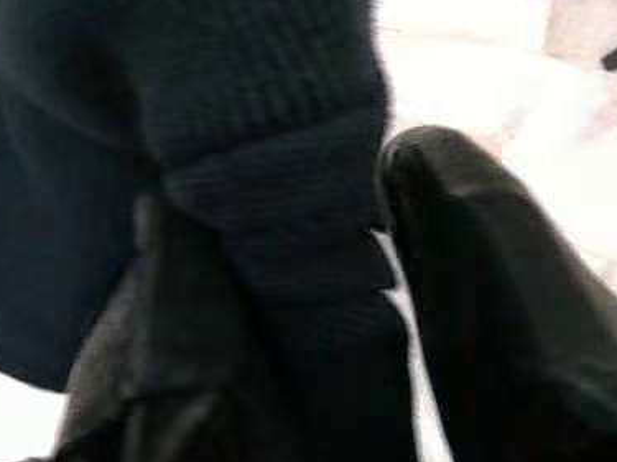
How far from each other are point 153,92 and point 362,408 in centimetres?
3.9

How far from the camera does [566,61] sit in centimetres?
92.2

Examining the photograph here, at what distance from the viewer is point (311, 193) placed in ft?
0.209

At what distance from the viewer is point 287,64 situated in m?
0.058

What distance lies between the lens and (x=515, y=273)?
6.3cm

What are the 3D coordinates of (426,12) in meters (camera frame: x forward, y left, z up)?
(0.951, -0.168, 0.310)

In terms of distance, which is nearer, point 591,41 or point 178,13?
point 178,13

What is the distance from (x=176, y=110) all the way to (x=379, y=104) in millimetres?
19

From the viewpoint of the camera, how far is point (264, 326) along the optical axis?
0.069m

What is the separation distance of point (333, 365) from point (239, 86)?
0.102ft

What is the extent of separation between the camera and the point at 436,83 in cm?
91.0

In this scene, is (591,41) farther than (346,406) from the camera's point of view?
Yes

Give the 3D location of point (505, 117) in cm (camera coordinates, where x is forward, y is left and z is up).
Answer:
(89.2, -26.0, 15.0)

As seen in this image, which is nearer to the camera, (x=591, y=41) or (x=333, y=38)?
(x=333, y=38)

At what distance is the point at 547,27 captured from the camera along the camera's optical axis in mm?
942

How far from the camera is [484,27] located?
94.2 cm

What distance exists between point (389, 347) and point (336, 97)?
2.7 centimetres

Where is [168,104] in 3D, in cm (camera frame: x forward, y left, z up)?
(6.1, 1.3, 1.2)

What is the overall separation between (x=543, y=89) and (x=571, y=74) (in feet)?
0.152

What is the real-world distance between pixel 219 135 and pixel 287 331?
0.022 m

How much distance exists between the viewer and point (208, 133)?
61 mm
